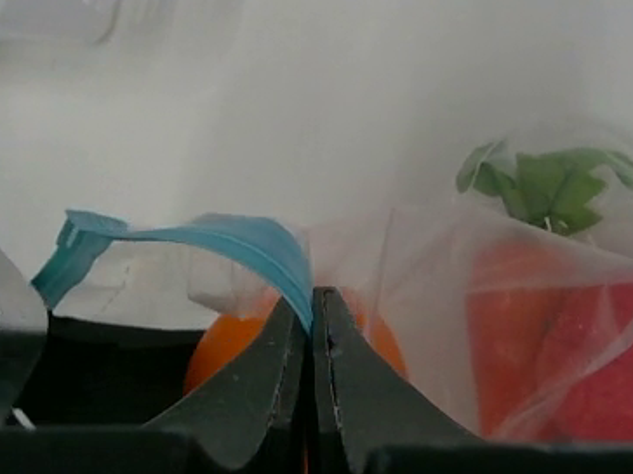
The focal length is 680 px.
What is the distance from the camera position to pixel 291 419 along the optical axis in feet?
0.268

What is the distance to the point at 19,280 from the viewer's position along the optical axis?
11.2 centimetres

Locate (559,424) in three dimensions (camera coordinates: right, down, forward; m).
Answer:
(0.093, 0.072, 0.260)

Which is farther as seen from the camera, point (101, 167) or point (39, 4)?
point (101, 167)

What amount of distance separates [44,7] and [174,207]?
0.125 meters

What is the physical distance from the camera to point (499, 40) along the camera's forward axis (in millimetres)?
305

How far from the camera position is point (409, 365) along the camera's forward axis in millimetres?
304

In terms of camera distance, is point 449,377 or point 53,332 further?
point 449,377

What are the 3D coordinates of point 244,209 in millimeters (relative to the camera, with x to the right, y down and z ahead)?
(-38, -15, 358)

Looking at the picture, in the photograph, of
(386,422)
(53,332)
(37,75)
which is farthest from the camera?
(37,75)

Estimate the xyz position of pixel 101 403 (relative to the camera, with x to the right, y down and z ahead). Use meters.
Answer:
(-0.069, 0.053, 0.222)

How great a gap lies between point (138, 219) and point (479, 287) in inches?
7.83

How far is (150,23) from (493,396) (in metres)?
0.287

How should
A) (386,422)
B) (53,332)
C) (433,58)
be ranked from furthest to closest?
(433,58), (53,332), (386,422)

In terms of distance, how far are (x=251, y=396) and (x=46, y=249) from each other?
14.57 inches

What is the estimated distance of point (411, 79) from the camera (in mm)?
323

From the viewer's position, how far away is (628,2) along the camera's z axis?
281 millimetres

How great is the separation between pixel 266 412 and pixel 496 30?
0.875ft

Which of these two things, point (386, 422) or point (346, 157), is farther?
point (346, 157)

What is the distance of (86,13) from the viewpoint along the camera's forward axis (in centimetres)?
38.9

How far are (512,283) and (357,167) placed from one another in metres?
0.093

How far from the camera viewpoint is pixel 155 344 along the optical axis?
0.746ft

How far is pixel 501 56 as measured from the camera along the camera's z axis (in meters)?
0.304
